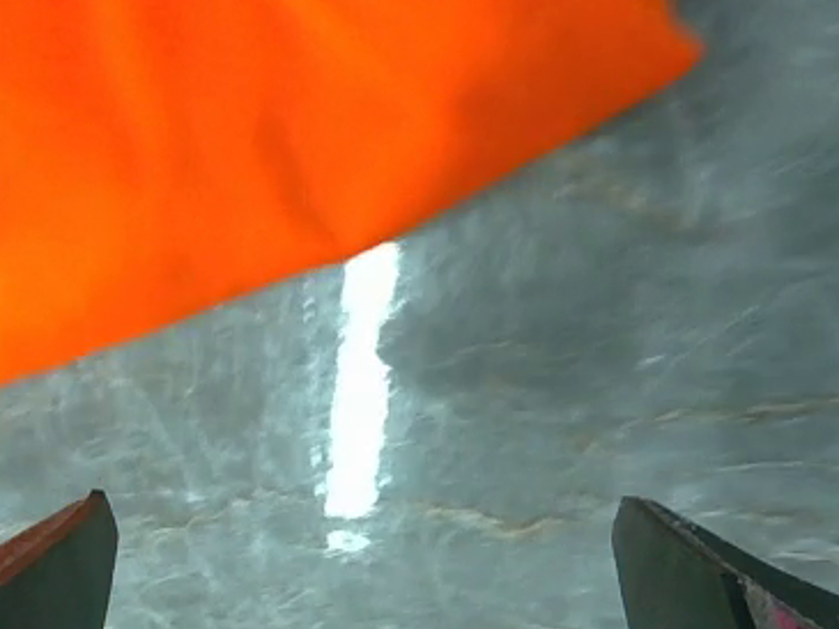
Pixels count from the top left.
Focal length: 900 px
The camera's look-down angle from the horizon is 70°.
